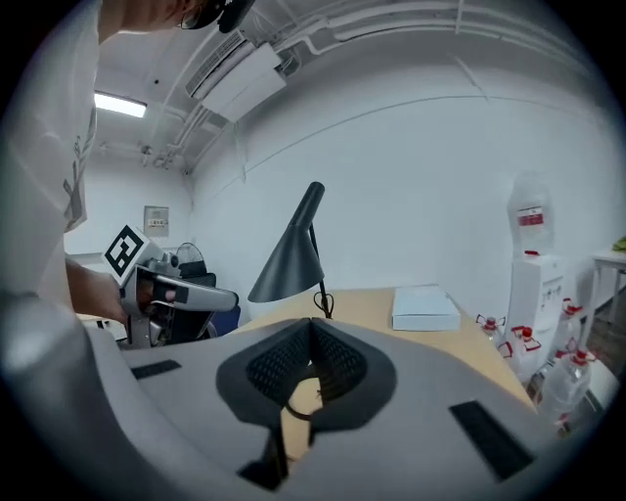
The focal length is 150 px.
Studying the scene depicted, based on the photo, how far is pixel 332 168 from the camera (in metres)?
1.11

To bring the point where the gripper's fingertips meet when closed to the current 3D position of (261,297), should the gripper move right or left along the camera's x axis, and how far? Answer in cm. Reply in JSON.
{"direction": "left", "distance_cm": 7.9}

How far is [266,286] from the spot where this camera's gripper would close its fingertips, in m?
0.15

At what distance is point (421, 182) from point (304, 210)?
0.97 metres

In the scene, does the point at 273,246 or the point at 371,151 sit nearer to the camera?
the point at 371,151

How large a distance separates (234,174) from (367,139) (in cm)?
163.3

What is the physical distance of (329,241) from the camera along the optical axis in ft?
3.80

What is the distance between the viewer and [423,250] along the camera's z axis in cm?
85.2

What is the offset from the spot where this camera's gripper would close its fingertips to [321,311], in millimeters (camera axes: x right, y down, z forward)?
(48, 292, 663)

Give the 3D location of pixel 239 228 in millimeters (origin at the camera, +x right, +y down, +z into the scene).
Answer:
(-897, -240, 1660)

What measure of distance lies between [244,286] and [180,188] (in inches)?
94.06

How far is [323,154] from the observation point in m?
1.13

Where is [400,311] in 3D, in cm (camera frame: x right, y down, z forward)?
(32.0, 23.4, 47.7)

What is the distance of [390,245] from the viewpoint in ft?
3.12

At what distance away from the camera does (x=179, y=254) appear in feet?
5.84

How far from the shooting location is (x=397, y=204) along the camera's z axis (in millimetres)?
912

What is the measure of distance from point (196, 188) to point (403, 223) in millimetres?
3293

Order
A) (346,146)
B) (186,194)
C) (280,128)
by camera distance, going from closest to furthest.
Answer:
1. (346,146)
2. (280,128)
3. (186,194)

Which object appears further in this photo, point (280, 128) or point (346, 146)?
point (280, 128)

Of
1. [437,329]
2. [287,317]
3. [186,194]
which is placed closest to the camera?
[437,329]

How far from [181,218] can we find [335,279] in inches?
115.53

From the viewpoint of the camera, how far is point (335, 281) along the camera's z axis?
1148 millimetres

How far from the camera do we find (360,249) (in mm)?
1051

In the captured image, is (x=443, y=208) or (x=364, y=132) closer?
(x=443, y=208)

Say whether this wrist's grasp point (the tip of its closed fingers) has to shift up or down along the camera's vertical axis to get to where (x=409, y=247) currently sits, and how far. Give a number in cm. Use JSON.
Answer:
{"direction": "up", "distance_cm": 6.2}

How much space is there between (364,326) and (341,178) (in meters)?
1.01

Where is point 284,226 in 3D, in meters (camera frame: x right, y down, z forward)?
(-0.276, -0.204, 1.352)
